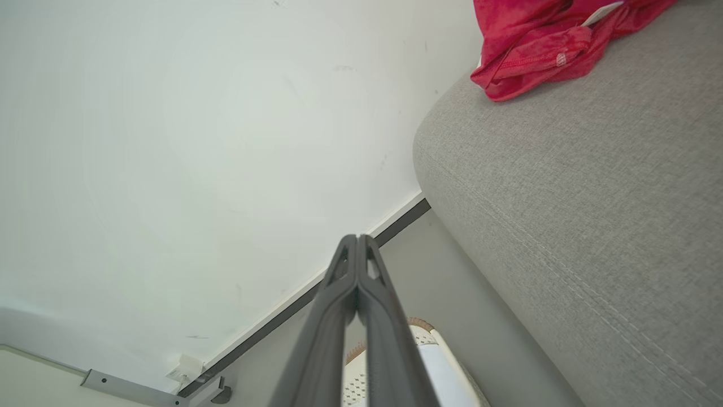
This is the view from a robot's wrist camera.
- farther from camera: the spot at pixel (611,316) than the seat @ (570,198)? Answer yes or no.
- No
- What is the depth value of the spot at pixel (172,266) (m)? Roughly is fine.
- Its depth is about 0.76 meters.
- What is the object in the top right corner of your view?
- It is a crumpled piece of red fabric, possibly a garment.
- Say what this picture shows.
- It shows a tilted view of a grey upholstered seat with red cloth on it, next to a white wall, with gripper fingers in the foreground.
- Find the distance between the spot at pixel (378,189) and the camera. Measure in m. Roughly is fine.
- 0.75 meters or so.
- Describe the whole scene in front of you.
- A grey upholstered piece of furniture, which looks like a sofa, fills the right side, with crumpled red fabric lying on it. A plain white wall with a dark strip along its base runs diagonally across the left, above a grey floor. My gripper's grey fingers point up from the bottom, partly covering a light-coloured container with holes in its side.
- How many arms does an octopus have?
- Eight arms.
- camera to the spot at pixel (181,165) distance pls
Measure in m. Roughly is fine.
- About 0.63 meters from the camera.
